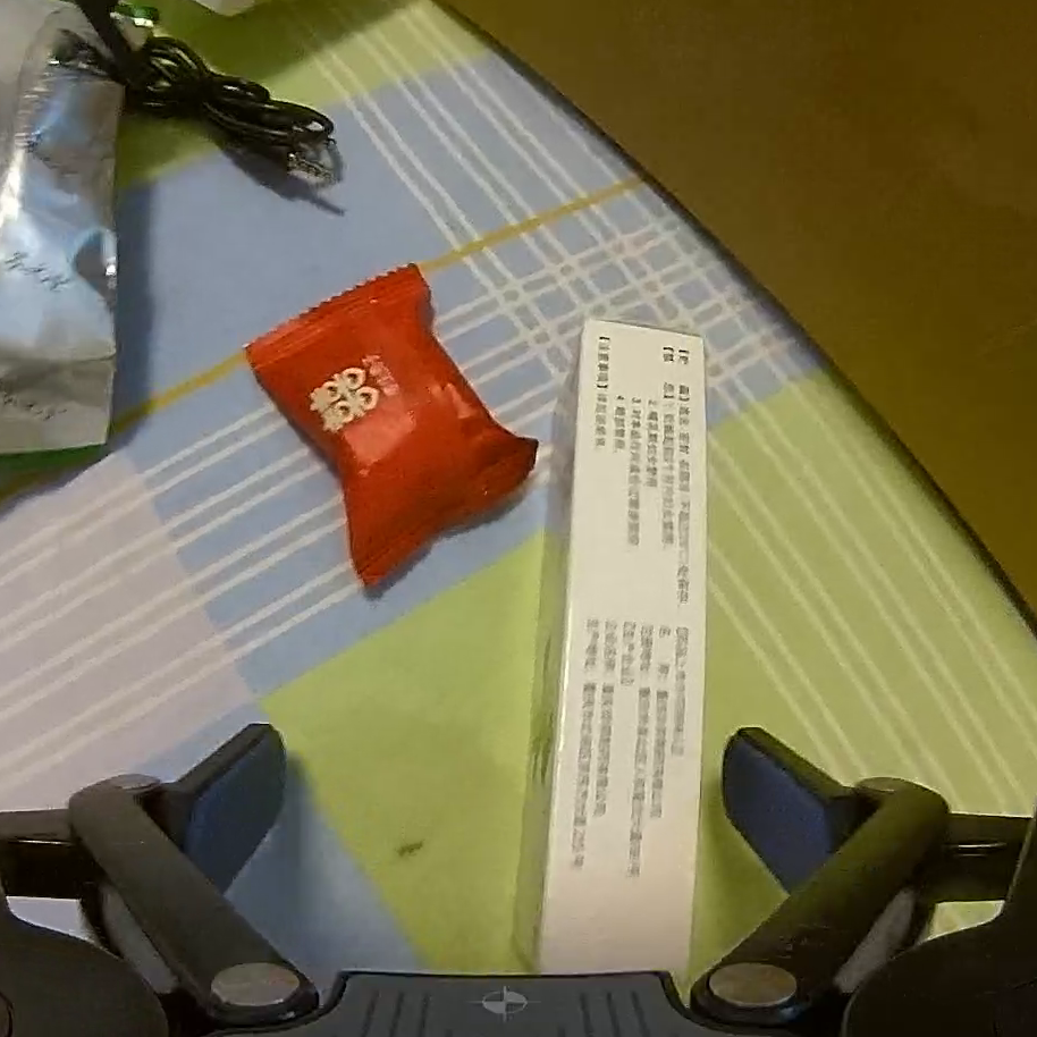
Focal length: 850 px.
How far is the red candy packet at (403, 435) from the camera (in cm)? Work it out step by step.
Actual size ≈ 6.0 cm
Edges: (325, 300), (457, 528)
Size in pixels = √((457 - 325)² + (528 - 300)²) = 263 px
Distance from the camera = focal length × actual size / size in pixels = 850 × 6.0 / 263 = 19.4 cm
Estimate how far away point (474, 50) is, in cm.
23.5
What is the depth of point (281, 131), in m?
0.21
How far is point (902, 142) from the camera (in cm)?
13.4
